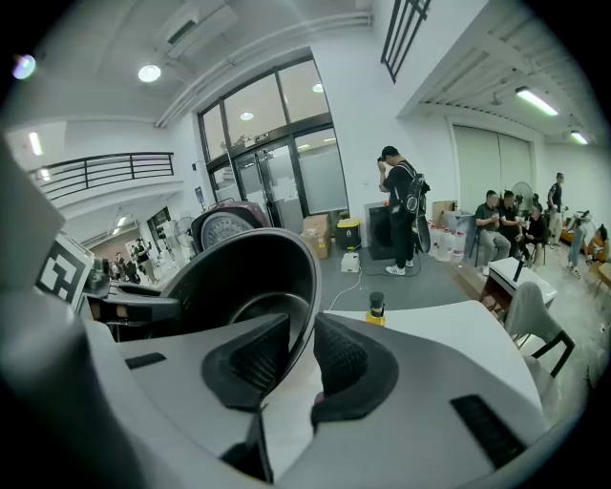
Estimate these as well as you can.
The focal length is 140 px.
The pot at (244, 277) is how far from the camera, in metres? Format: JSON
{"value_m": 0.20}
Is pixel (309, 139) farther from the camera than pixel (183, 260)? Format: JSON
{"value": false}
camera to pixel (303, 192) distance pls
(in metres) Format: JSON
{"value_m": 3.10}
